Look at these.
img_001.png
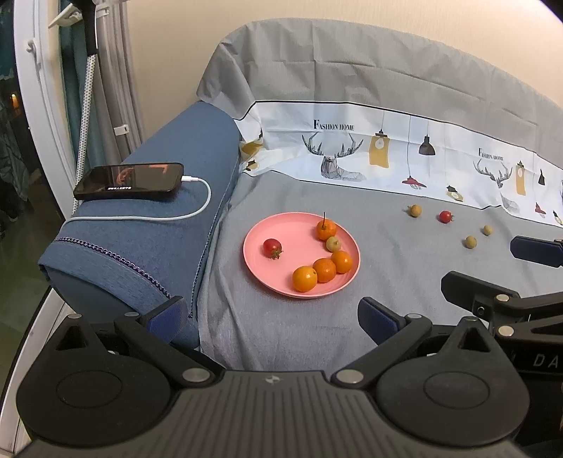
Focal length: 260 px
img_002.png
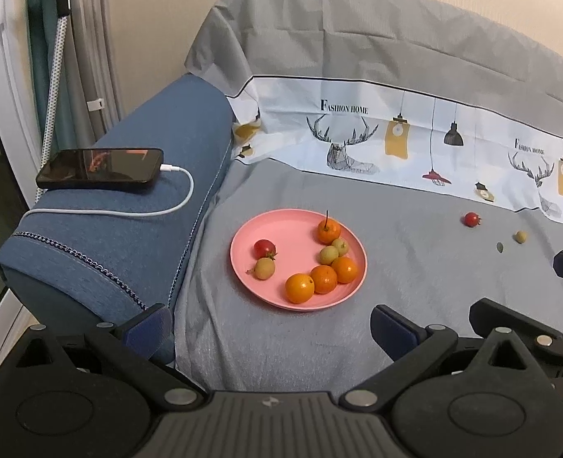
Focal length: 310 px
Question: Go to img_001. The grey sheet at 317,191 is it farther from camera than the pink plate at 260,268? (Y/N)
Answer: Y.

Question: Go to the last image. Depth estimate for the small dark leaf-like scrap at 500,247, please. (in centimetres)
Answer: It's 51.3 cm away.

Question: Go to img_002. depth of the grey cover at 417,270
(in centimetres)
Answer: It's 46.5 cm away.

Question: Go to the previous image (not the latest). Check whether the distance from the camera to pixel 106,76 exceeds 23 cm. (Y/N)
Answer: Y.

